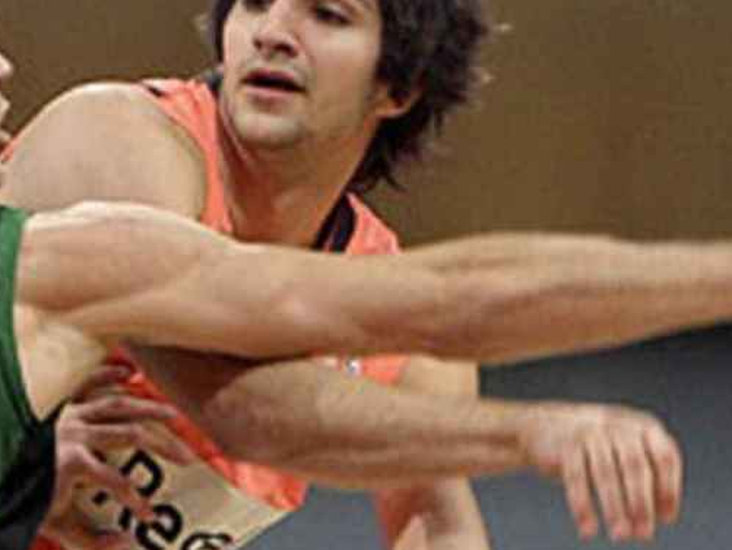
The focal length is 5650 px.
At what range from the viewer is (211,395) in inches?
289

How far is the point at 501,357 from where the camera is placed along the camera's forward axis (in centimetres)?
701

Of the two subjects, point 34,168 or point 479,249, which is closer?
point 479,249

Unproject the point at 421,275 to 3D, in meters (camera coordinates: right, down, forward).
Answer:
(0.07, 0.00, 6.87)

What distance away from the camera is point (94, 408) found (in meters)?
8.25

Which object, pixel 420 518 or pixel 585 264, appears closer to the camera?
pixel 585 264

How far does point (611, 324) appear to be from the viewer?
22.2 feet

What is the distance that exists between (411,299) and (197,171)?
1740 mm

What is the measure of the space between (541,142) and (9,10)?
1.80 meters

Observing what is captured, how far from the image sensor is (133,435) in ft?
26.9

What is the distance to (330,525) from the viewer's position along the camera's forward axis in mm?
18625

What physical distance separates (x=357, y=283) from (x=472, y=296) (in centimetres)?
14

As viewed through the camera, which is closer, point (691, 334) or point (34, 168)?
point (34, 168)

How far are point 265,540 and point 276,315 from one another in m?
11.5

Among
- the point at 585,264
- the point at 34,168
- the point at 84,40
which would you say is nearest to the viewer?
the point at 585,264

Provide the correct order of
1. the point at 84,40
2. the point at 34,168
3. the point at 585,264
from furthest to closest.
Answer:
the point at 84,40 → the point at 34,168 → the point at 585,264

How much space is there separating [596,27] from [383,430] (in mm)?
10665

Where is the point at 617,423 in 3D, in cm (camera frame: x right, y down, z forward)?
(29, 17, 662)

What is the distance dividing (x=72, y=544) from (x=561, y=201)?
9.52m

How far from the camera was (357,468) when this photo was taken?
24.2 feet

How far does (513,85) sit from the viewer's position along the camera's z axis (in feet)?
58.8

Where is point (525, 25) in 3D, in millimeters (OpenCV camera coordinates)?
(503, -788, 17871)

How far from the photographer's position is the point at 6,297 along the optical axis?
6627 mm
